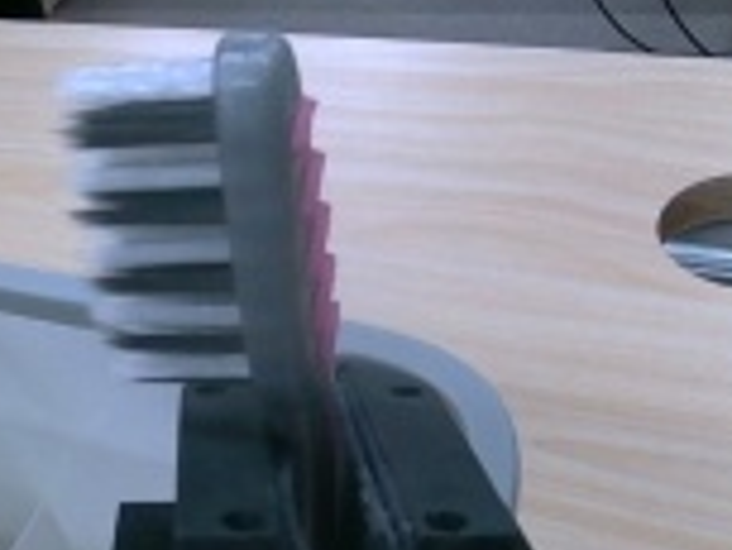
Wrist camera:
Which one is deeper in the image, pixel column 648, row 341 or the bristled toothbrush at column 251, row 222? Probably pixel column 648, row 341.
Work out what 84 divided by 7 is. 84 divided by 7 is 12.
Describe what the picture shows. A toothbrush head with white and dark bristles and a pink ridged back stands upright between dark gripper jaws above a table.
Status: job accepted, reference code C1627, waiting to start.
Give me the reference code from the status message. C1627
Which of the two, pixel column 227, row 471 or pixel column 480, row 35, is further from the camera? The farther one is pixel column 480, row 35.
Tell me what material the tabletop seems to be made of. Light wood or wood laminate
